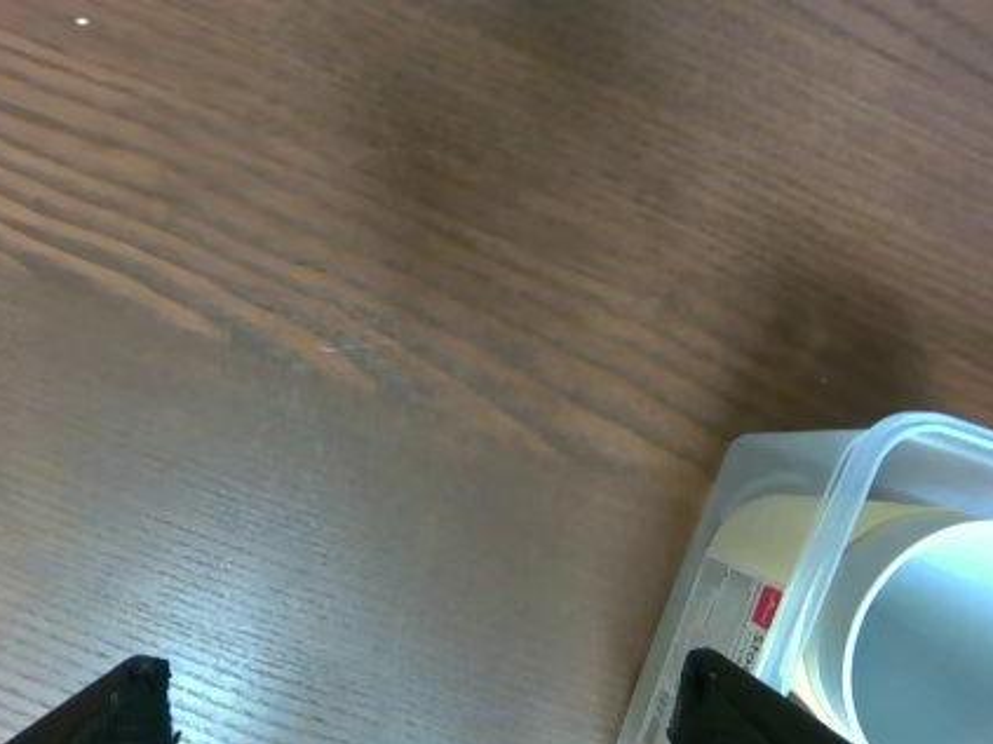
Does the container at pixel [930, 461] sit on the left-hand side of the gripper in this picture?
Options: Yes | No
No

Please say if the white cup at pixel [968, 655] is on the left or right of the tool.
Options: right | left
right

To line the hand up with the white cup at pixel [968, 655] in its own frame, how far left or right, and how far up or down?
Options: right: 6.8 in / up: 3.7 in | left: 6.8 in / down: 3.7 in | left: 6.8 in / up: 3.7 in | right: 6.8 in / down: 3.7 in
right: 6.8 in / down: 3.7 in

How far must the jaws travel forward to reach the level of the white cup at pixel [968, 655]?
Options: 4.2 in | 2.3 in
4.2 in

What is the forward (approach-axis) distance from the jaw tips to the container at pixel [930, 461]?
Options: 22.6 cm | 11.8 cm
11.8 cm

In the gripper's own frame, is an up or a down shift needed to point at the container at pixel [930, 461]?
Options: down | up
down

